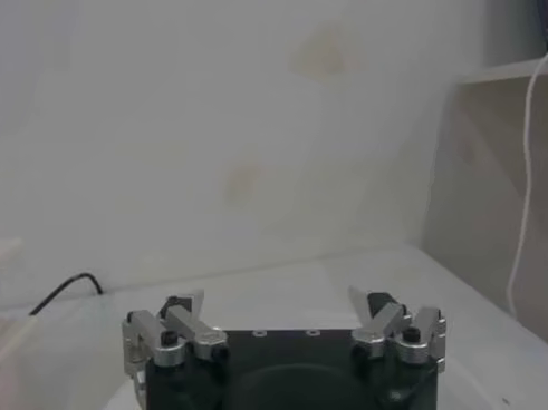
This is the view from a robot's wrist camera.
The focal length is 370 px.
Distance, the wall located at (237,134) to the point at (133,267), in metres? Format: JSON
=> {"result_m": 0.26}
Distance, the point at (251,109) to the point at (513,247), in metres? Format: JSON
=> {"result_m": 0.49}
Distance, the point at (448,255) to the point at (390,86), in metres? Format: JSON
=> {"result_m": 0.30}
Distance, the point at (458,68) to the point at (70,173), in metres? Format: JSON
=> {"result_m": 0.58}
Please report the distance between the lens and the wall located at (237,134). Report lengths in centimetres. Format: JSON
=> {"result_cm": 53}
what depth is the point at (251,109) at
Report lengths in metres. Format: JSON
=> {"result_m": 0.53}
